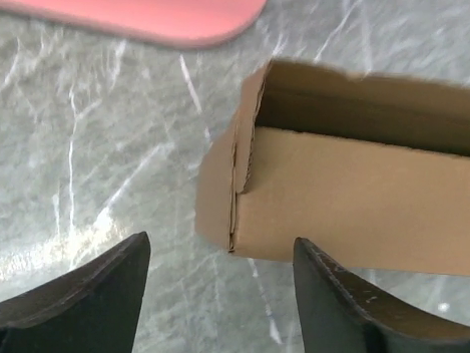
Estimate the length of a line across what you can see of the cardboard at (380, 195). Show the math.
Actual span ~ 9.2 cm
Endpoints: (375, 267), (390, 76)
Span in the image = sqrt((390 - 375)**2 + (267 - 76)**2) = 192 px
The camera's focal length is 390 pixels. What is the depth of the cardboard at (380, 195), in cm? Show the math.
Depth = focal length * actual span / span in the image = 390 * 9.2 / 192 = 18.7 cm
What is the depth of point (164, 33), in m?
0.358
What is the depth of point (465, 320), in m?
0.398
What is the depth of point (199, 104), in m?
0.380
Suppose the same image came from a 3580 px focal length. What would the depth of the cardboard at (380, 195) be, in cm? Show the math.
Depth = focal length * actual span / span in the image = 3580 * 9.2 / 192 = 171.5 cm
